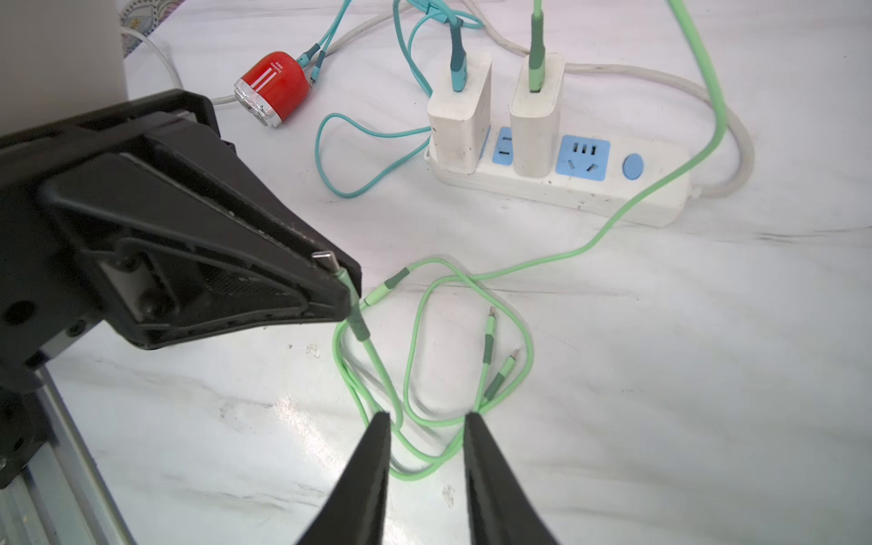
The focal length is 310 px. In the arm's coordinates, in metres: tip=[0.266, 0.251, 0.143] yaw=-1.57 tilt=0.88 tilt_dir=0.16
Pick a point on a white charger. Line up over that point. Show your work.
White charger: at (534, 119)
Spot straight below the gripper: (462, 415)
Error right in the image ~ 0.056 m
Error up in the image ~ 0.154 m
Image right, in the arm's axes = (cos(yaw), sin(yaw)) = (cos(-1.57), sin(-1.57)) = (0.001, -1.000)
Image up, in the arm's axes = (-sin(yaw), cos(yaw)) = (1.000, 0.001)
Move = error right * image right + error up * image up = 0.056 * (0.001, -1.000) + 0.154 * (1.000, 0.001) = (0.154, -0.056) m
Goal = tip + move = (0.266, 0.251) + (0.154, -0.056) = (0.420, 0.195) m
Distance to move = sqrt(0.154**2 + (-0.056)**2) = 0.164 m
Lined up before moving (within 0.02 m)? 0.164 >= 0.02, so no
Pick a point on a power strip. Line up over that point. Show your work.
Power strip: at (650, 203)
Spot straight below the gripper: (462, 415)
Error right in the image ~ 0.136 m
Error up in the image ~ 0.127 m
Image right, in the arm's axes = (cos(yaw), sin(yaw)) = (cos(-1.57), sin(-1.57)) = (0.001, -1.000)
Image up, in the arm's axes = (-sin(yaw), cos(yaw)) = (1.000, 0.001)
Move = error right * image right + error up * image up = 0.136 * (0.001, -1.000) + 0.127 * (1.000, 0.001) = (0.127, -0.136) m
Goal = tip + move = (0.266, 0.251) + (0.127, -0.136) = (0.393, 0.115) m
Distance to move = sqrt(0.127**2 + (-0.136)**2) = 0.186 m
Lined up before moving (within 0.02 m)? 0.186 >= 0.02, so no
